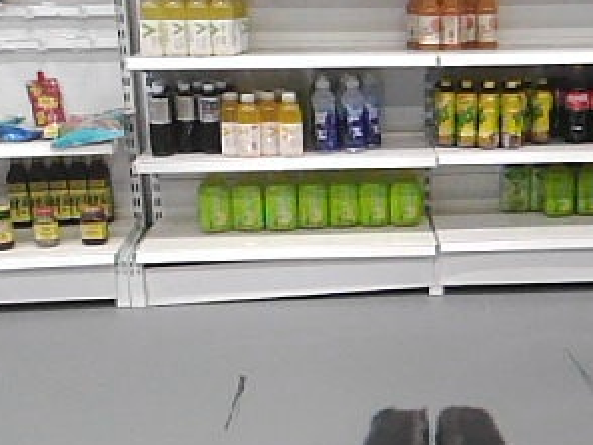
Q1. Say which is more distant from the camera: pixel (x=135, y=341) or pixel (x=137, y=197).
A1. pixel (x=137, y=197)

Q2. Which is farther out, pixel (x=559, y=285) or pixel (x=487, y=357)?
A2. pixel (x=559, y=285)

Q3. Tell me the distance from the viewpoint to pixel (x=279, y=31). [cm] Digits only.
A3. 309

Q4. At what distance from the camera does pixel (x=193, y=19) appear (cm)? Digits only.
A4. 281

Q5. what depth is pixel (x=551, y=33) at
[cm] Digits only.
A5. 305

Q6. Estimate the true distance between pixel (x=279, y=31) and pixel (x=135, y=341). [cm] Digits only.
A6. 106

